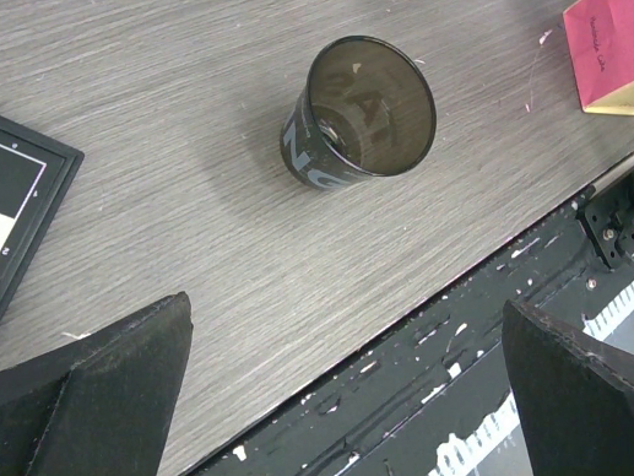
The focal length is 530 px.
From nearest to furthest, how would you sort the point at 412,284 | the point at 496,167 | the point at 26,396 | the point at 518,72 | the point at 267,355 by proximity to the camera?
the point at 26,396 → the point at 267,355 → the point at 412,284 → the point at 496,167 → the point at 518,72

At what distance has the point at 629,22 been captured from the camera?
47.3 centimetres

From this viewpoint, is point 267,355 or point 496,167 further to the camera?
point 496,167

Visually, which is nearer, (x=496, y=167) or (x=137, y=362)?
(x=137, y=362)

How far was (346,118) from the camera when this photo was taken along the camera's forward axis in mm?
388

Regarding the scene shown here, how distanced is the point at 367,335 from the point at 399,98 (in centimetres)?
17.2

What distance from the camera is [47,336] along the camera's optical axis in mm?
315

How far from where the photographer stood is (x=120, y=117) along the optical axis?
1.153 ft

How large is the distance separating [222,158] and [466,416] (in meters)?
0.272

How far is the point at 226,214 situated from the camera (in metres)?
0.367

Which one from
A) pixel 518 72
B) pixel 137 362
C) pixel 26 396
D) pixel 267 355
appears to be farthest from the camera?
pixel 518 72

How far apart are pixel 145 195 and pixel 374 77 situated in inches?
6.58

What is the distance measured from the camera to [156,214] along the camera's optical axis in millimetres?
350

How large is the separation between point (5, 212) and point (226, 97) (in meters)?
0.159

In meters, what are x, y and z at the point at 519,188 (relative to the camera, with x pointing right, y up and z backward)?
(0.187, 0.046, -0.477)

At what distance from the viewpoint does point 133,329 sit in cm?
11.7

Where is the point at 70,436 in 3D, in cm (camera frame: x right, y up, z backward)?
(-4.0, -3.2, -8.9)

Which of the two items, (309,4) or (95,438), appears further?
(309,4)

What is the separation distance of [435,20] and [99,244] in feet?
1.119

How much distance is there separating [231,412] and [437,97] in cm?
30.6

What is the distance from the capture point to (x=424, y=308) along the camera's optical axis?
419 millimetres

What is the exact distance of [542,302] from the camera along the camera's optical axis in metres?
0.462

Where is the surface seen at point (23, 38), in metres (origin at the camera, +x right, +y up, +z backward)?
(-0.179, 0.122, -0.337)
